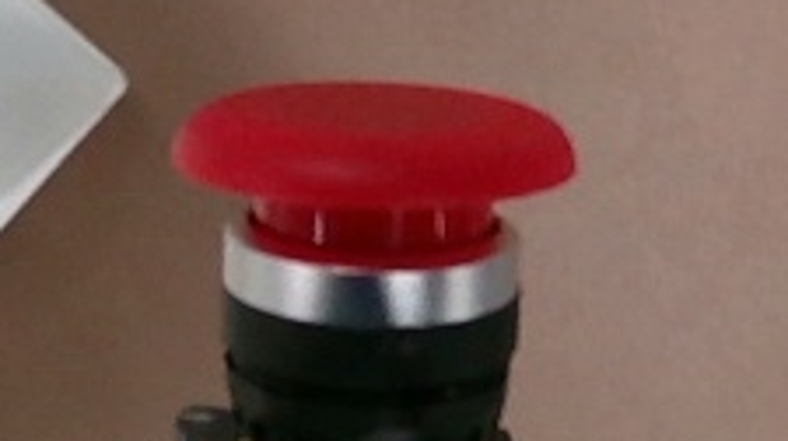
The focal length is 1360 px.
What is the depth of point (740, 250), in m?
0.481
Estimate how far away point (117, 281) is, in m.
0.476
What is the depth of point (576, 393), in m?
0.481
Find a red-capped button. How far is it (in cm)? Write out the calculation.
Position in the image: (355, 169)
Edges: (187, 173), (572, 173)
Size in the image = 572 − 187 = 385 px
Physical size ≈ 3.8 cm
Distance from the camera = focal length × physical size / size in the image = 1360 × 3.8 / 385 = 13.4 cm
